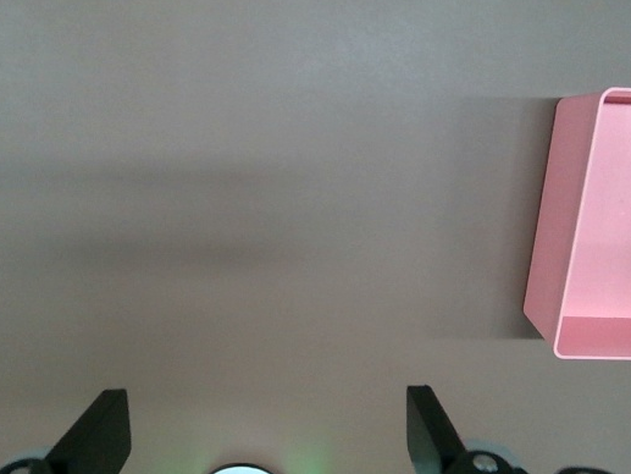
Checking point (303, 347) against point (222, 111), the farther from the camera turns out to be point (303, 347).
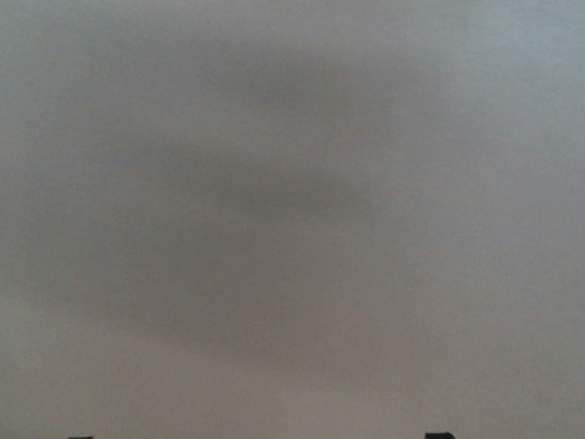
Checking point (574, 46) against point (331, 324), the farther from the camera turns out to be point (331, 324).
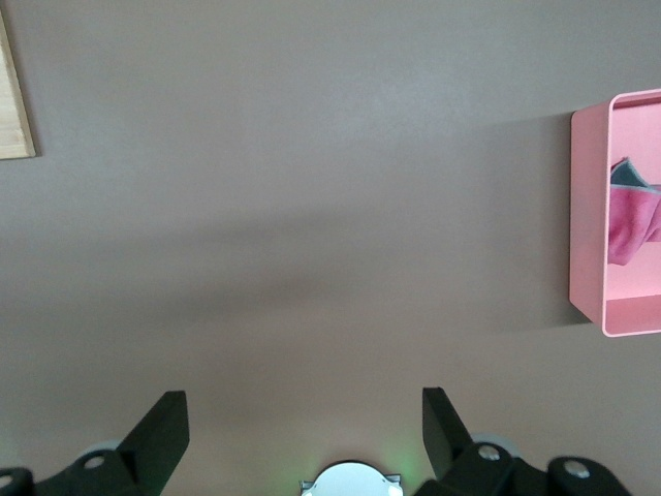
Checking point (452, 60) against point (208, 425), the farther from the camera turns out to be point (208, 425).
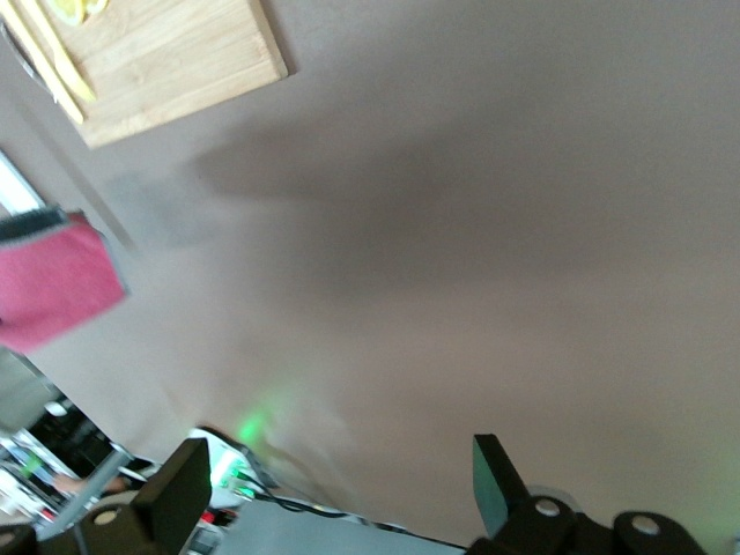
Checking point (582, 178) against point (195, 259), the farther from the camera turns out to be point (195, 259).
